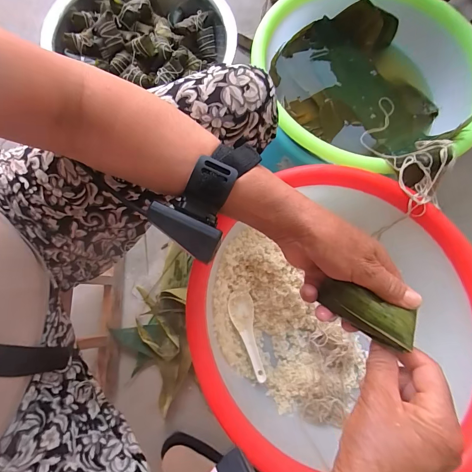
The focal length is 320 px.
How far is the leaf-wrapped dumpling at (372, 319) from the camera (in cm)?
27.2
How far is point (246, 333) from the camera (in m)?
0.438
